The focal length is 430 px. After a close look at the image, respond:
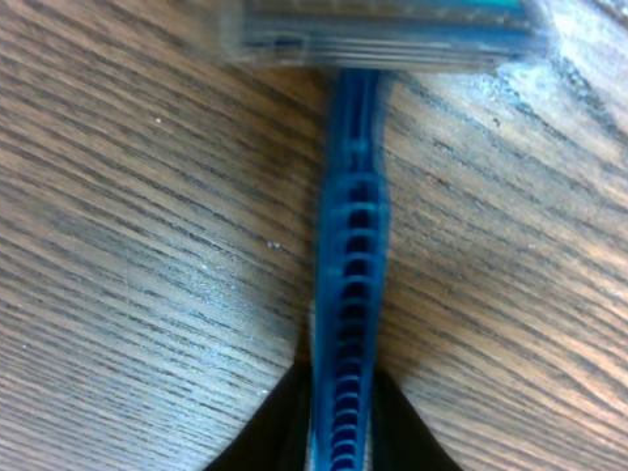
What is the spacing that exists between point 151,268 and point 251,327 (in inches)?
0.92

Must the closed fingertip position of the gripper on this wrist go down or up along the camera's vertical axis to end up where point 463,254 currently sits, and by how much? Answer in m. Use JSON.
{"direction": "up", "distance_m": 0.030}

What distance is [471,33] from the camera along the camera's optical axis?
0.206 ft

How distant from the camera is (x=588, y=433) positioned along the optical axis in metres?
0.094

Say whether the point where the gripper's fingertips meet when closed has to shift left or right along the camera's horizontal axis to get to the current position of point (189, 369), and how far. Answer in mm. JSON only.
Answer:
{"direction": "left", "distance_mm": 32}

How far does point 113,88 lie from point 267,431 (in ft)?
0.198

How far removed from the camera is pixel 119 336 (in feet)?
0.306

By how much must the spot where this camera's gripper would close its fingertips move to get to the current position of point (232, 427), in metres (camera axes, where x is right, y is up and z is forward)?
(-0.024, -0.012, 0.007)

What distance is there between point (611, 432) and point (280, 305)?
0.082 metres

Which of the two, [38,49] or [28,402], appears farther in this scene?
[28,402]

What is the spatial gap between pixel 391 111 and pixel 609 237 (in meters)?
0.047

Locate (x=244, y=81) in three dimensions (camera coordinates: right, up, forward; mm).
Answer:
(-11, 25, 69)

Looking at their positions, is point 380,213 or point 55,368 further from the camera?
point 55,368

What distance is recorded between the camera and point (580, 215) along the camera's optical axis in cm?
7.4

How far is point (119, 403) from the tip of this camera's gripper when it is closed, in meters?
0.050

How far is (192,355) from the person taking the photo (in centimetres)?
9.4

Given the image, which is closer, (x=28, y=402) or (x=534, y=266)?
(x=534, y=266)

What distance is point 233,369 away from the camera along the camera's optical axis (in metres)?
0.094

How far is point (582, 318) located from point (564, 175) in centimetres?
3.1

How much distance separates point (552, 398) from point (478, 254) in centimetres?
4.1

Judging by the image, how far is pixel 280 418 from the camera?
0.225ft

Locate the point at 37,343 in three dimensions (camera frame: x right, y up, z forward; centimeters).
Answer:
(-6.1, -2.4, 9.6)

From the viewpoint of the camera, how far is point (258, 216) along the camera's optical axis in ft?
0.259

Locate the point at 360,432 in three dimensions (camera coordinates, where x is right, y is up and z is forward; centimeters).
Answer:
(1.0, -4.4, 9.4)

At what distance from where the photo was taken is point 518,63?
0.212 feet
